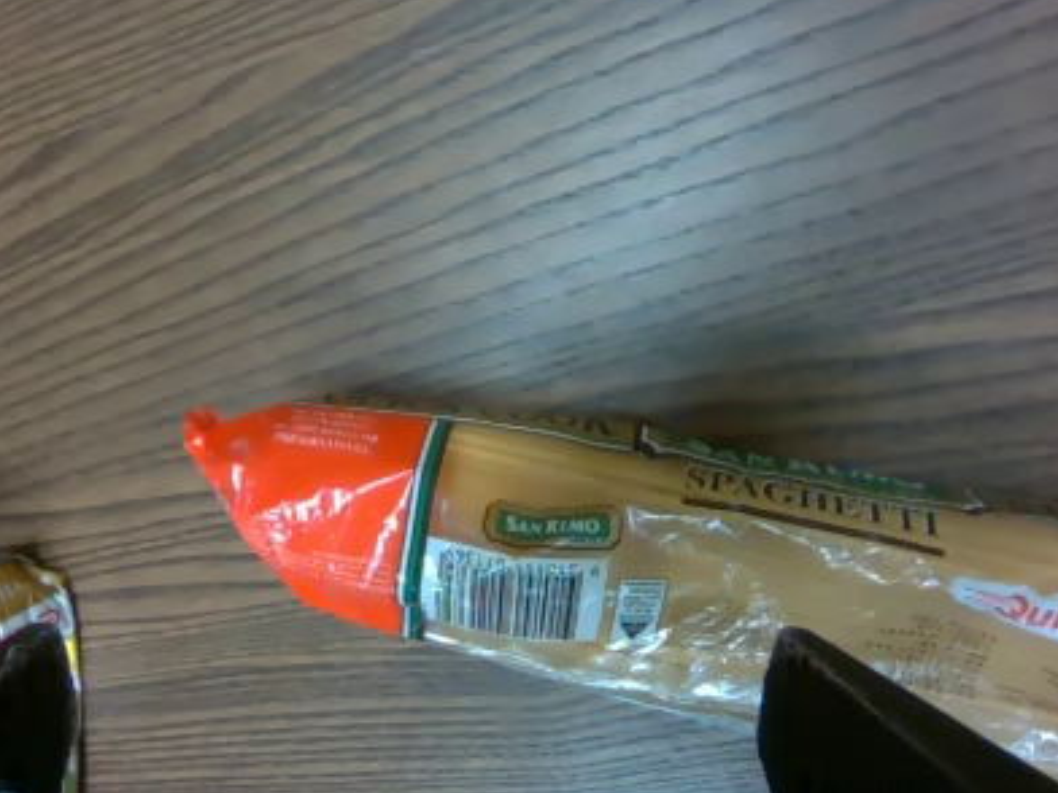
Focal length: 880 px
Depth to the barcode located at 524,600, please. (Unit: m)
0.210

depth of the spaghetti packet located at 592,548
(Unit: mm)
204

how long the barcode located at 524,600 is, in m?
0.042

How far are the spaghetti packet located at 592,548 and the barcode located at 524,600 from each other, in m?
0.021

